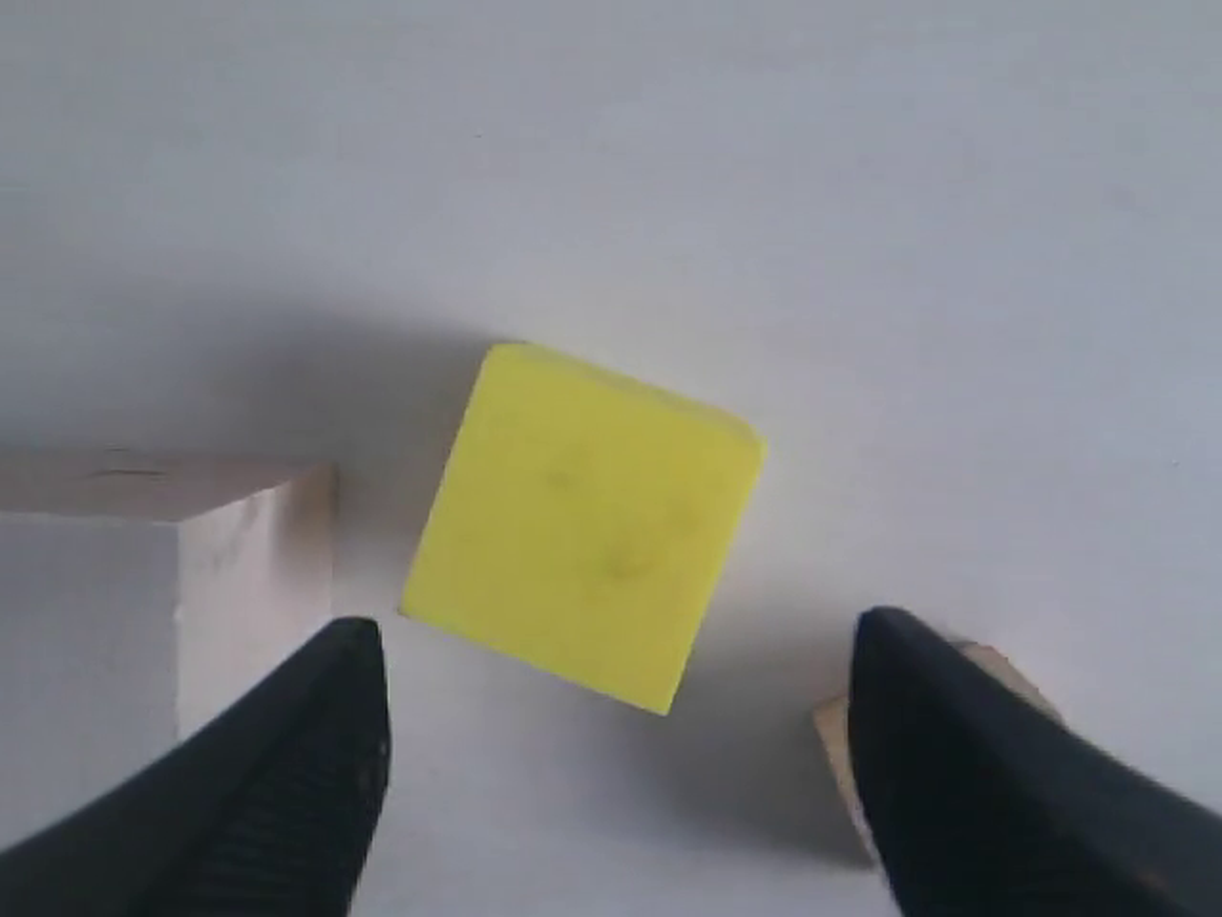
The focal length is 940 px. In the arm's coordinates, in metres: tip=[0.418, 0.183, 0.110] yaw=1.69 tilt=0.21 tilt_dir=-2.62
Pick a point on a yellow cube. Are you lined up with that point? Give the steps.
Yellow cube: pixel (592, 497)
Spot straight below the gripper: (638, 531)
Offset right in the image ~ -0.009 m
Offset up in the image ~ 0.006 m
Image right, in the arm's axes = (cos(yaw), sin(yaw)) = (cos(1.69), sin(1.69)) = (-0.119, 0.993)
Image up, in the arm's axes = (-sin(yaw), cos(yaw)) = (-0.993, -0.119)
Move = offset right * image right + offset up * image up = -0.009 * (-0.119, 0.993) + 0.006 * (-0.993, -0.119) = (-0.005, -0.010) m
New position = tip + move = (0.418, 0.183) + (-0.005, -0.010) = (0.413, 0.173) m
Length of the move = sqrt((-0.005)**2 + (-0.010)**2) = 0.011 m
Lined up (within 0.02 m)? 0.011 < 0.02, so yes
